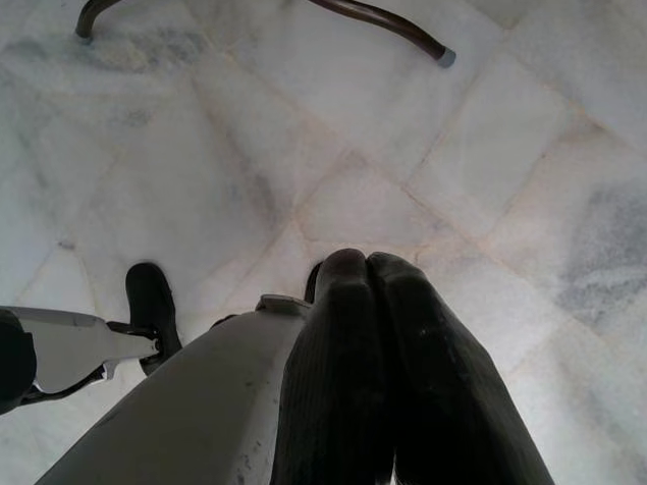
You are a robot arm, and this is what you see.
Query: How distant is the tiled floor at pixel column 456, row 152 from the point at column 101, row 38?
a) 64.2cm
b) 22.7cm
c) 38.1cm
d) 108.1cm
Result: a)
Query: How distant is the curved table leg at pixel column 384, row 18 from the point at column 214, row 105?
a) 103.5cm
b) 56.1cm
c) 16.5cm
d) 30.4cm
Result: d)
Query: How distant is the point at column 612, row 161 from the point at column 515, row 325?
a) 42.0cm
b) 28.7cm
Result: b)
Query: How distant is the point at column 390, row 262 from the point at column 534, row 91?
a) 66.8cm
b) 31.5cm
c) 7.0cm
d) 14.8cm
Result: a)
Query: What's the z-distance of the curved table leg at pixel column 384, row 18 from the camera?
a) 119.6cm
b) 54.8cm
Result: b)
Query: How far from the camera would you say the tiled floor at pixel column 456, row 152 is?
a) 63.5cm
b) 96.4cm
c) 41.8cm
Result: a)
Query: The point at column 534, row 91 and the point at column 390, row 262: which of them is farther from the lens?
a) the point at column 534, row 91
b) the point at column 390, row 262
Result: a)
Query: Please report the distance between the lens and the point at column 214, row 105.
a) 68.0cm
b) 127.7cm
Result: a)
